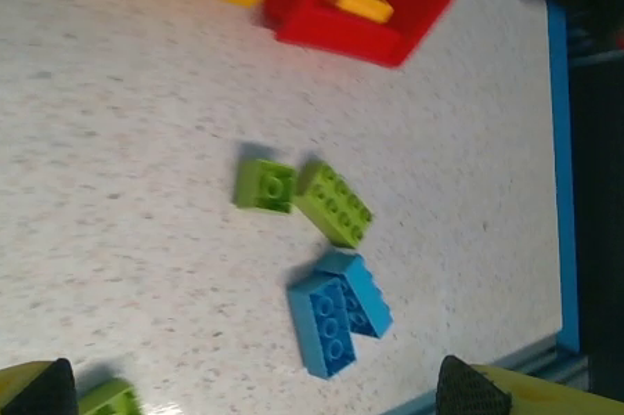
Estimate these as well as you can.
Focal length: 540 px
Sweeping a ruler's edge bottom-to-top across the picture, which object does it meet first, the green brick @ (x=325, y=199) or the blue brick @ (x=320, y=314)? the blue brick
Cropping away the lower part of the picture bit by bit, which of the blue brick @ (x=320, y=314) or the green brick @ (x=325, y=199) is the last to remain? the green brick
